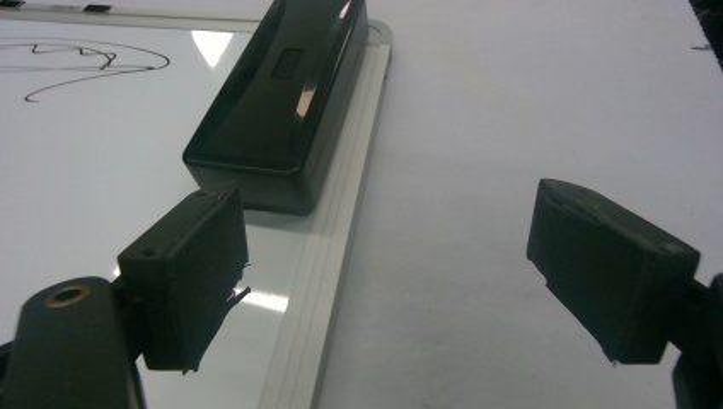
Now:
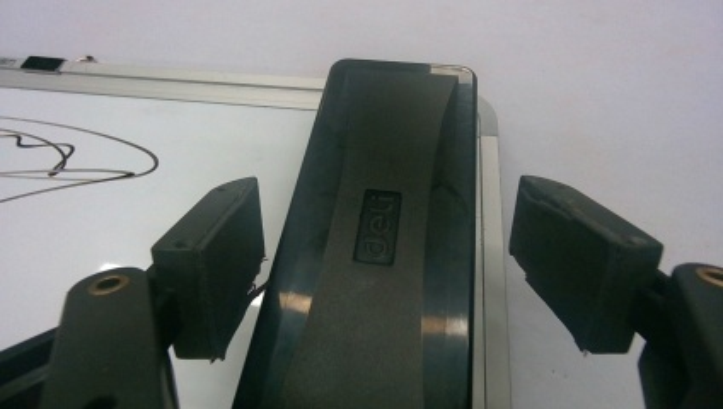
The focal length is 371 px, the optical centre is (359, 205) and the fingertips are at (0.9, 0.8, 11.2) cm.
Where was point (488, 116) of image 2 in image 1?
[386, 32]
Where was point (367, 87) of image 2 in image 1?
[295, 2]
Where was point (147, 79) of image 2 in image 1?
[165, 17]
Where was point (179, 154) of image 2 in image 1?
[183, 57]
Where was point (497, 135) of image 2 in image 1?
[391, 44]
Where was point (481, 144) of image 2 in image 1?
[379, 50]
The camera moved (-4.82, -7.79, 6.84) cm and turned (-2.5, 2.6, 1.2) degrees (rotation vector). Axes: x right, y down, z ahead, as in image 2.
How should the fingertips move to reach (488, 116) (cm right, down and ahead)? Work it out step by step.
In image 1: (386, 32)
Lens distortion: small
With the camera's turn undone = (386, 32) rotated by (2.5, -2.6, -1.2) degrees = (366, 12)
Disparity in x = 366 - 488 = -122 px
Pixels from centre = 366 - 359 = 7 px
Depth = (focal length · move right - pixels from centre · move ahead) / disparity = (371 · (-4.82) - 7 · 6.84) / (-122) = (-1788.22 - 47.88) / (-122) = -1836.1 / (-122) = 15.0 cm
Right of the camera = (x - centre x) · depth / focal length = (488 - 359) · 15.0 / 371 = 5.2 cm
Down from the camera = (y - centre y) · depth / focal length = (116 - 205) · 15.0 / 371 = -3.6 cm
Offset = (right, down, depth) - fingertips = (5.2, -3.6, 15.0) - (0.9, 0.8, 11.2) = (4.3, -4.4, 3.8) cm
Between the fingers? no
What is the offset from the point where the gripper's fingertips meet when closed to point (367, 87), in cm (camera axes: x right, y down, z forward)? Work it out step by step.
In image 1: (295, 2)
Lens distortion: small
With the camera's turn undone = (295, 2) rotated by (2.5, -2.6, -1.2) degrees = (271, -20)
Disparity in y = -20 - 87 = -107 px
Pixels from centre = -20 - 205 = -225 px
Depth = (focal length · move down - pixels from centre · move ahead) / disparity = (371 · (-7.79) - (-225) · 6.84) / (-107) = (-2890.09 - (-1539)) / (-107) = -1351.09 / (-107) = 12.6 cm
Right of the camera = (x - centre x) · depth / focal length = (367 - 359) · 12.6 / 371 = 0.3 cm
Down from the camera = (y - centre y) · depth / focal length = (87 - 205) · 12.6 / 371 = -4.0 cm
Offset = (right, down, depth) - fingertips = (0.3, -4.0, 12.6) - (0.9, 0.8, 11.2) = (-0.6, -4.8, 1.4) cm
Between the fingers? no
